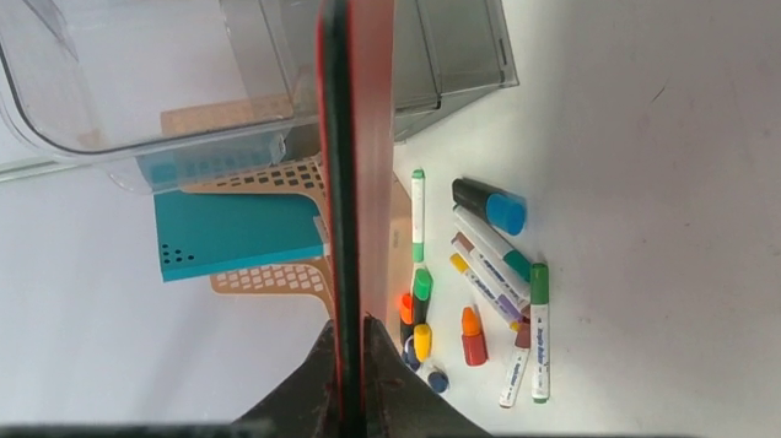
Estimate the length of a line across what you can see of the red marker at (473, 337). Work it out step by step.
Physical size ≈ 5.9 cm
Endpoints: (469, 307), (477, 365)
Apparent size = √((477 − 469)² + (365 − 307)²) = 59 px
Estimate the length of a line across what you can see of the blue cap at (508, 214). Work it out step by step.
Physical size ≈ 3.3 cm
Endpoints: (485, 208), (524, 219)
Apparent size = √((524 − 485)² + (219 − 208)²) = 41 px
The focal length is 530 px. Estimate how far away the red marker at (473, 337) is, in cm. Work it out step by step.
Distance = focal length × physical size / apparent size = 530 × 5.9 / 59 = 53.0 cm
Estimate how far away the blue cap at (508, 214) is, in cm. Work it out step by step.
Distance = focal length × physical size / apparent size = 530 × 3.3 / 41 = 42.7 cm
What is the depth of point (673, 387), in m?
0.294
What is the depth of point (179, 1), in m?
0.507
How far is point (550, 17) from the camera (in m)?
0.319
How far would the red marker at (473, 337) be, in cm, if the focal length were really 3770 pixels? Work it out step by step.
Distance = focal length × physical size / apparent size = 3770 × 5.9 / 59 = 377.0 cm
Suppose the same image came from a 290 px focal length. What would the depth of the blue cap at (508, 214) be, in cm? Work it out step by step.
Distance = focal length × physical size / apparent size = 290 × 3.3 / 41 = 23.3 cm
